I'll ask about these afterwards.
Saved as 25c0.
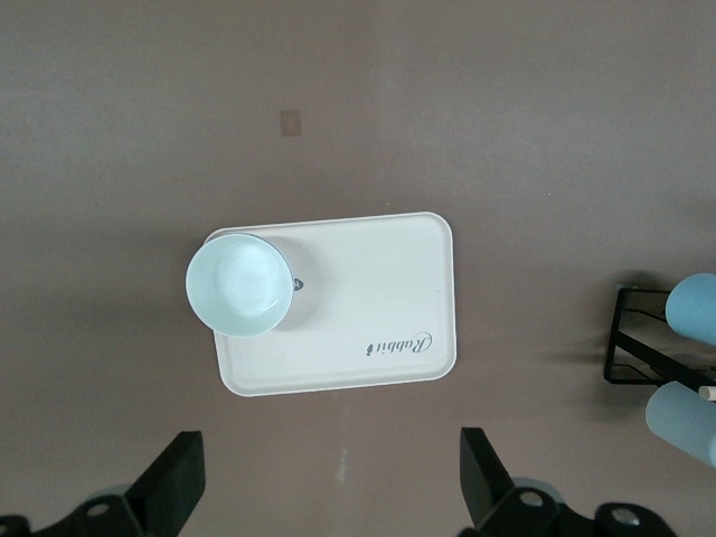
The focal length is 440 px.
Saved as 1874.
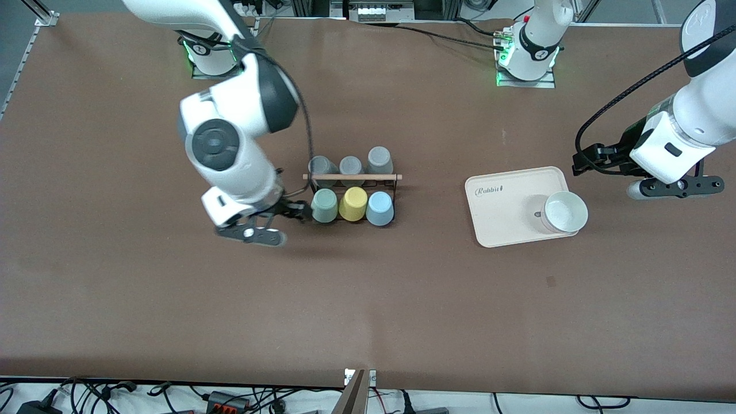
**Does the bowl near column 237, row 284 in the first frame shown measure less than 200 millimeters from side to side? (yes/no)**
yes

